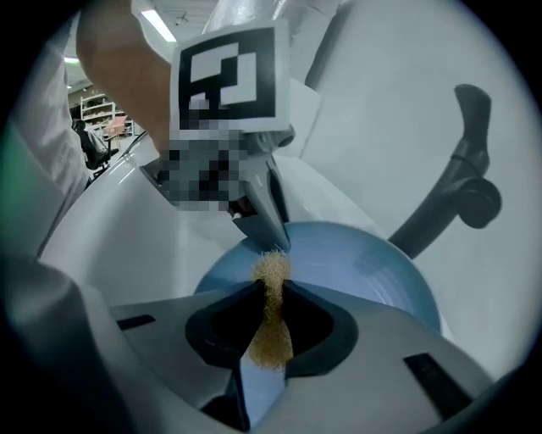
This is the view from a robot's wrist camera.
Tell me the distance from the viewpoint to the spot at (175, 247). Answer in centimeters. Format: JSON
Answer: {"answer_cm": 17}
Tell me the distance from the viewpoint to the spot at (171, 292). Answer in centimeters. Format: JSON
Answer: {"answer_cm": 14}
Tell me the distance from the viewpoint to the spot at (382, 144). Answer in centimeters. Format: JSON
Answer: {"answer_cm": 20}
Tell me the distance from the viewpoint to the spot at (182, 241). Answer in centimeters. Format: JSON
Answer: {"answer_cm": 19}
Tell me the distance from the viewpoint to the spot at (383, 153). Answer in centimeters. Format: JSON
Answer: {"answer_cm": 20}
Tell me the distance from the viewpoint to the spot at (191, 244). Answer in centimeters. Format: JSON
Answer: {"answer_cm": 19}
